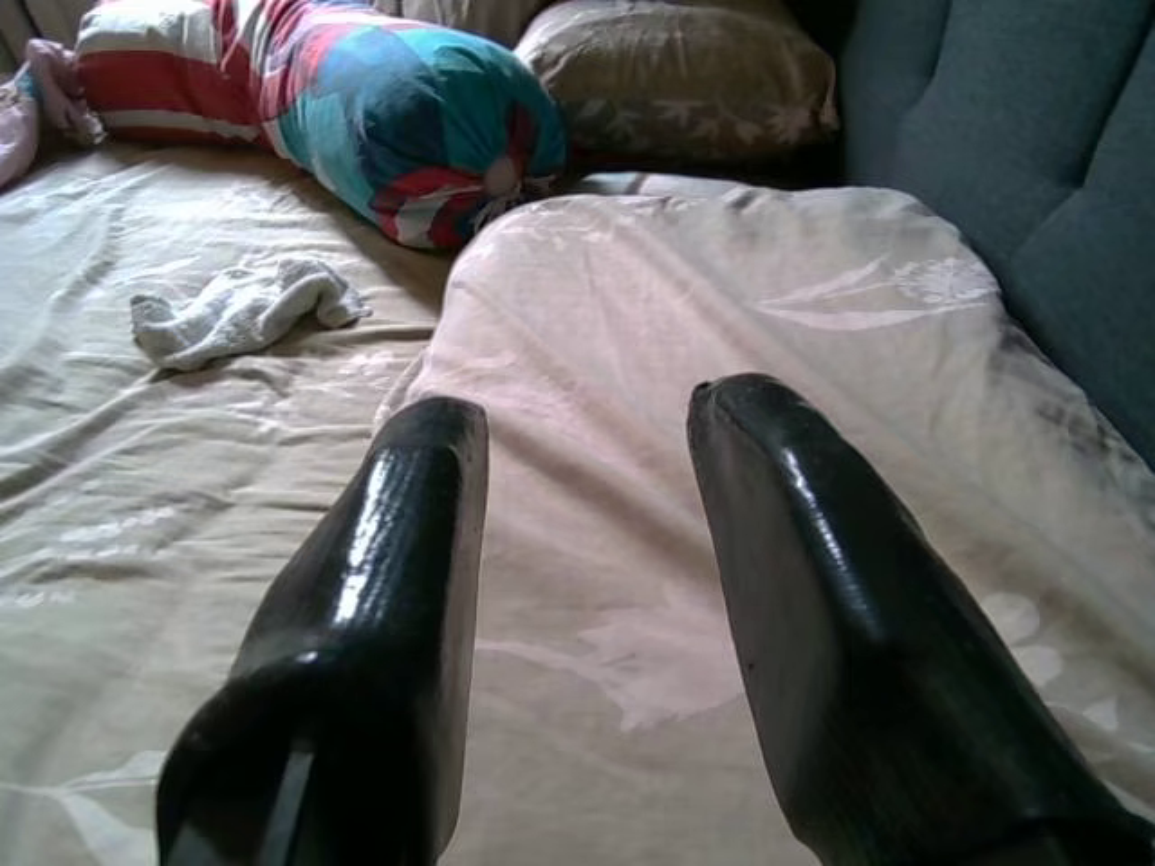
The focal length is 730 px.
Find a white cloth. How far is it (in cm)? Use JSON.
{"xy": [246, 309], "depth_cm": 63.2}
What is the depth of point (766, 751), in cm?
8.1
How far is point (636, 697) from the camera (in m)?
0.220
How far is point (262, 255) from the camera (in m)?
0.755
